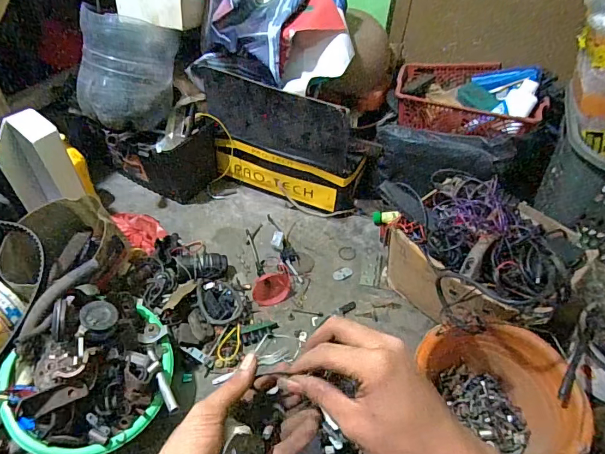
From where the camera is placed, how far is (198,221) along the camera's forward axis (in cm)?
114.4

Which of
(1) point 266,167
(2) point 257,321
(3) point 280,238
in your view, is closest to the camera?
(2) point 257,321

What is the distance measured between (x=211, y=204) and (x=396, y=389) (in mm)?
975

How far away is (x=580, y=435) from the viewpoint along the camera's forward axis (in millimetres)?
642

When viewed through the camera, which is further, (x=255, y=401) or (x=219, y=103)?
(x=219, y=103)

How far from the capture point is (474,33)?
112.9cm

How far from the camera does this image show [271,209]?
1.18 metres

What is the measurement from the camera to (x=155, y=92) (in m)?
1.06

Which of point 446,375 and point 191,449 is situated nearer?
point 191,449

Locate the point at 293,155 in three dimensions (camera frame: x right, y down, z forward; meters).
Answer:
(-0.024, -0.186, 1.098)

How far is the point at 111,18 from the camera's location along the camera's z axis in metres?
0.95

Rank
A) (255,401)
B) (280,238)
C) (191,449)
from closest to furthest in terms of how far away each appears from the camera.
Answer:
1. (191,449)
2. (255,401)
3. (280,238)

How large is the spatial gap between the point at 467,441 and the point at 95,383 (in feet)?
1.83

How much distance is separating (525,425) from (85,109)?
3.862 ft

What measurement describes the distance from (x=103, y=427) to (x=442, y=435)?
22.60 inches

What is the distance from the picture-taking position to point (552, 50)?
42.12 inches

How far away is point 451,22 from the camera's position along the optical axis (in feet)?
3.72

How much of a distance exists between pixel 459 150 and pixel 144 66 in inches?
31.14

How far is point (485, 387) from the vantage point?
0.80 meters

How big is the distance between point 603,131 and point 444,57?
0.45 meters

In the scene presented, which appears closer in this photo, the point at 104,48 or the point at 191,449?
the point at 191,449

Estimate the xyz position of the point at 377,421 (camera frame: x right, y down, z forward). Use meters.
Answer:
(0.052, 0.136, 0.300)

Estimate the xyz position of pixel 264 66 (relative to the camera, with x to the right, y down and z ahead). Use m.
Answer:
(-0.087, -0.363, 0.952)
